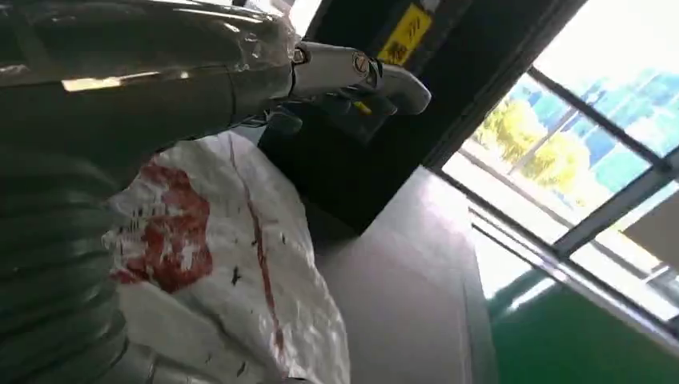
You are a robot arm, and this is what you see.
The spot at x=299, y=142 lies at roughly 0.30 meters from the camera.
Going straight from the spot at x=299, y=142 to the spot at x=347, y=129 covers 0.05 meters.
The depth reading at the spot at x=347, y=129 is 0.29 meters.
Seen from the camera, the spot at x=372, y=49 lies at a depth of 0.26 meters.
